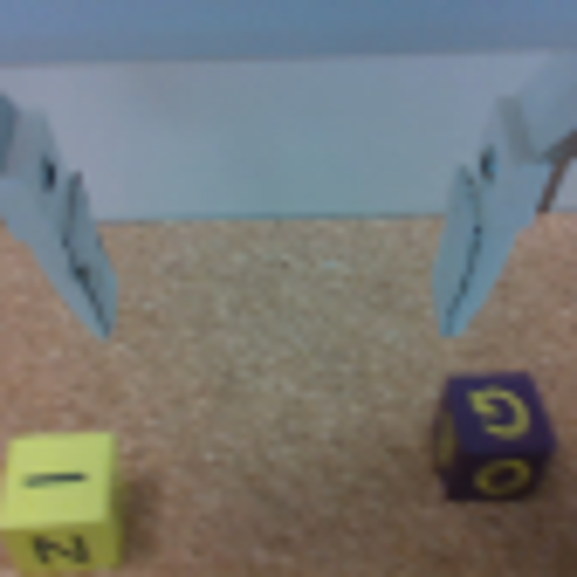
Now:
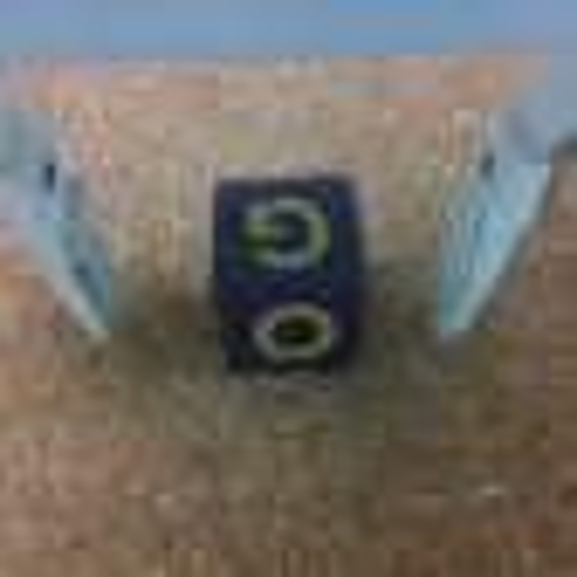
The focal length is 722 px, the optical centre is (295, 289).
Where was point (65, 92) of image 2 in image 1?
[284, 289]
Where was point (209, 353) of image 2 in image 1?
[431, 487]
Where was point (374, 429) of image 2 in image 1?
[553, 542]
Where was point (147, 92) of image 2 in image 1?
[341, 289]
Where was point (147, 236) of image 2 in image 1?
[368, 400]
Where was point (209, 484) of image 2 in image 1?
out of view
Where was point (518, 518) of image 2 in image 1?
out of view
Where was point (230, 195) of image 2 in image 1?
[455, 384]
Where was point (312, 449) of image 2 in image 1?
[515, 556]
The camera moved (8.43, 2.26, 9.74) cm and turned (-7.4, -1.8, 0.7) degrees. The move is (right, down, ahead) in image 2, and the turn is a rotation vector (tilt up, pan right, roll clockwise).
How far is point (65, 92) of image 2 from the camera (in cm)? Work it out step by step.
Same point in image 1: (284, 289)
Lens distortion: small
Without the rotation = (284, 289) rotated by (7.4, 1.8, -0.7) degrees = (306, 195)
Shift in x = 306 - 65 = 241 px
Pixels from centre = 306 - 295 = 11 px
Depth = (focal length * move right - pixels from centre * move ahead) / shift = (722 * 8.43 - 11 * 9.74) / 241 = (6086.46 - 107.14) / 241 = 5979.32 / 241 = 24.8 cm
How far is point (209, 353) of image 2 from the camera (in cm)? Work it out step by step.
Same point in image 1: (431, 487)
Lens distortion: small
Without the rotation = (431, 487) rotated by (7.4, 1.8, -0.7) degrees = (453, 389)
Shift in x = 453 - 209 = 244 px
Pixels from centre = 453 - 295 = 158 px
Depth = (focal length * move right - pixels from centre * move ahead) / shift = (722 * 8.43 - 158 * 9.74) / 244 = (6086.46 - 1538.92) / 244 = 4547.54 / 244 = 18.6 cm
